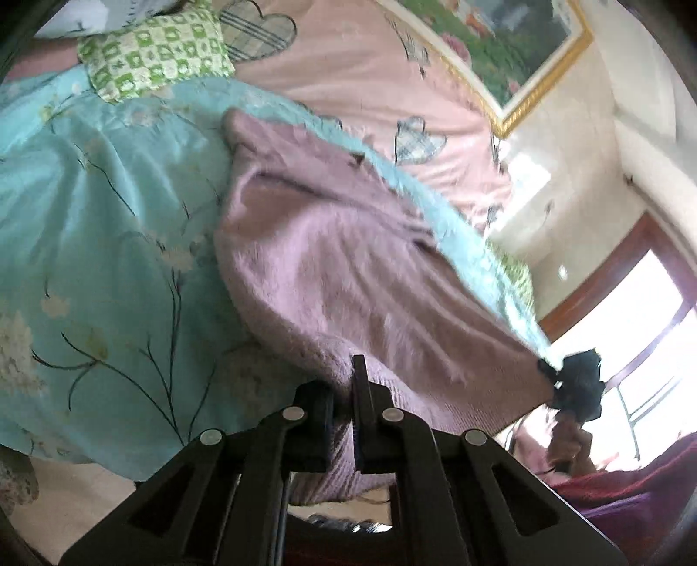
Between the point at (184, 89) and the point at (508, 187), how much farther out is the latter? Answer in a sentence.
Measured from the camera, the point at (508, 187) sits behind the point at (184, 89) by 0.656 m.
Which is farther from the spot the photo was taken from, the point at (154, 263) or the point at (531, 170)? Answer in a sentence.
Of the point at (154, 263) and the point at (531, 170), the one sitting further away is the point at (531, 170).
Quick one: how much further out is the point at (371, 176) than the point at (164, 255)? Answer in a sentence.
The range offset of the point at (371, 176) beyond the point at (164, 255) is 0.390 m.
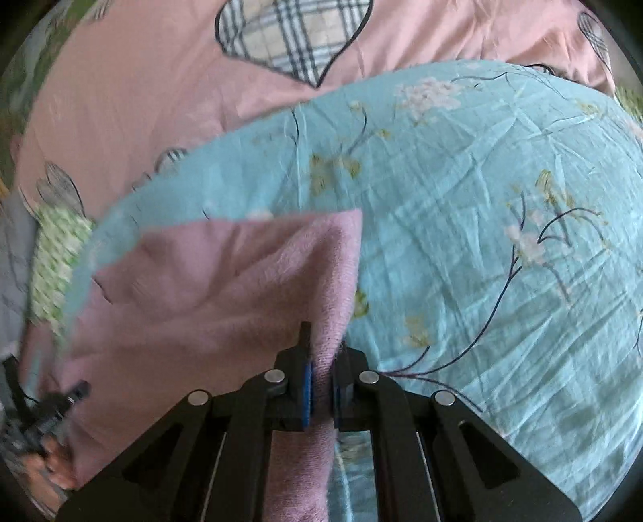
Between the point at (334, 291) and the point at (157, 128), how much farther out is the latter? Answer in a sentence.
Measured from the camera, the point at (157, 128) sits behind the point at (334, 291) by 0.149 m.
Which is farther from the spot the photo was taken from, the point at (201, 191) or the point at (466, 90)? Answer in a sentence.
Of the point at (201, 191) and the point at (466, 90), the one sitting further away is the point at (201, 191).
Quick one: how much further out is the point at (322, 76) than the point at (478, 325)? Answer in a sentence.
The range offset of the point at (322, 76) beyond the point at (478, 325) is 0.136 m.
